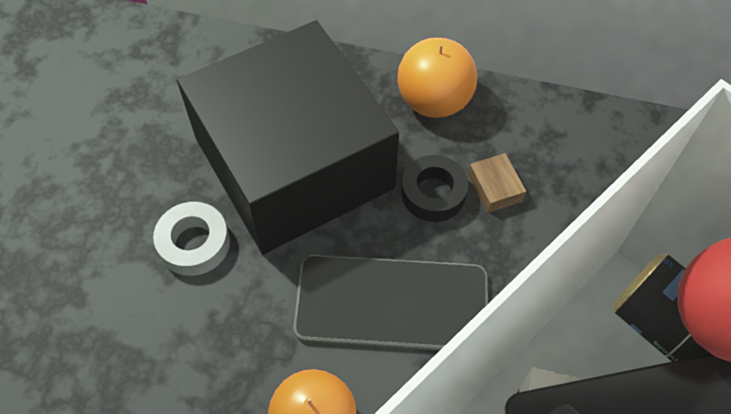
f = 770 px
estimated depth of the phone at (x=386, y=301)	61.2 centimeters
true distance the phone at (x=386, y=301) to the box at (x=291, y=134)	15.2 centimeters
the box at (x=291, y=134) distance to camera	59.7 centimeters
lens-to-block at (x=496, y=183) distance	65.6 centimeters
point (x=451, y=387) compared to point (x=666, y=181), nearer	Point (x=451, y=387)
